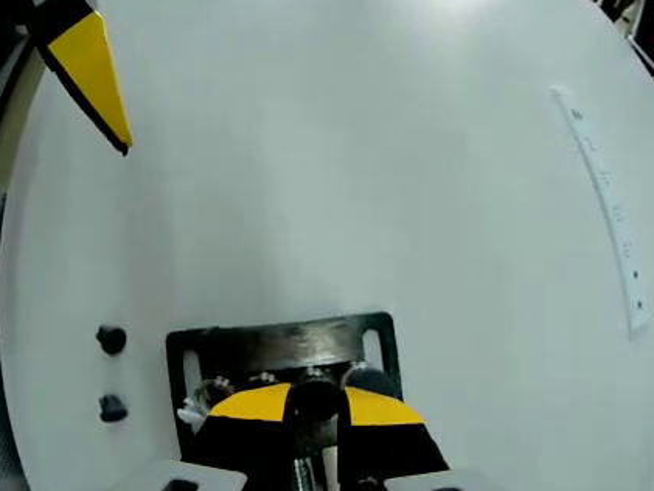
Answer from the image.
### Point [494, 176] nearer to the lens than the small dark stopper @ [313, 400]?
Nope.

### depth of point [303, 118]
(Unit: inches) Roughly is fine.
9

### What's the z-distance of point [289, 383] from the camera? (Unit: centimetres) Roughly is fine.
14

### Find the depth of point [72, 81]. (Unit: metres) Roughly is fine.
0.07

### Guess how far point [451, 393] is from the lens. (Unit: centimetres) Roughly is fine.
19

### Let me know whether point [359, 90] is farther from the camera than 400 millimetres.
Nope.

